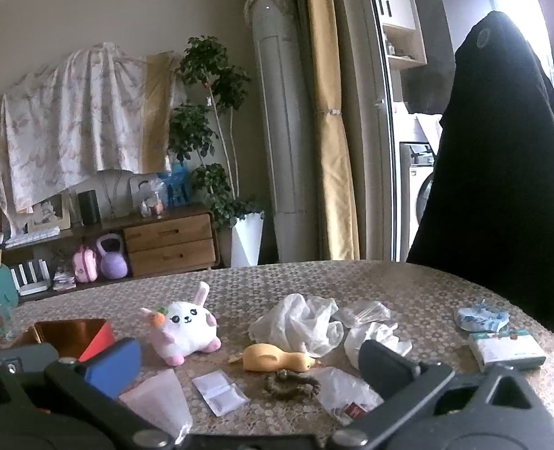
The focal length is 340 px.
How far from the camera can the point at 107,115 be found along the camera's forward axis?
5.979 ft

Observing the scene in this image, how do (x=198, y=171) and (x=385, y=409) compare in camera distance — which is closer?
(x=385, y=409)

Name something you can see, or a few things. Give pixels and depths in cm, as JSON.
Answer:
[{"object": "dark brown scrunchie", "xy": [291, 384], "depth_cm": 41.8}, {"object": "boxed pack", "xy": [507, 350], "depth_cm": 39.4}, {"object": "red tin box", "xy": [78, 337], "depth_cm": 52.8}, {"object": "blue-white wrapper", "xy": [482, 319], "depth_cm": 51.1}, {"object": "yellow rubber duck", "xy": [275, 357], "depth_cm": 45.2}, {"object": "small white packet", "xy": [219, 391], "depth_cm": 41.7}]

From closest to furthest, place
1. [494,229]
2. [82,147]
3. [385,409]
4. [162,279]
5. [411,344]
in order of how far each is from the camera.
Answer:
1. [385,409]
2. [411,344]
3. [494,229]
4. [162,279]
5. [82,147]

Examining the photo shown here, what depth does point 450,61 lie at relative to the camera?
6.607 feet

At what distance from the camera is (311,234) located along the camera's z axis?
6.739ft

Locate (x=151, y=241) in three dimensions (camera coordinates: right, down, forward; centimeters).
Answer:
(-71.3, 8.6, 183.6)

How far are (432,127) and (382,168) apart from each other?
52.0cm

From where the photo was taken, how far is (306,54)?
1.784m

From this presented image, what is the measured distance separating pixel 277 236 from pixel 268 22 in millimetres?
1347

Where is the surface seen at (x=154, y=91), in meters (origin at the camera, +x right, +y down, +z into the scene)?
(-0.752, -0.864, 1.923)

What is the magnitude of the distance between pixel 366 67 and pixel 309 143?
1.836 feet

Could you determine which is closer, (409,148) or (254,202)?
(409,148)

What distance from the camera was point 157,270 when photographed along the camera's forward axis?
1.874m

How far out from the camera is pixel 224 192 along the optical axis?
6.785ft

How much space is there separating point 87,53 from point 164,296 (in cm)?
183.9

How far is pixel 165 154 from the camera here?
1941 millimetres

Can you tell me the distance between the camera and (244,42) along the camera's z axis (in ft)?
6.458
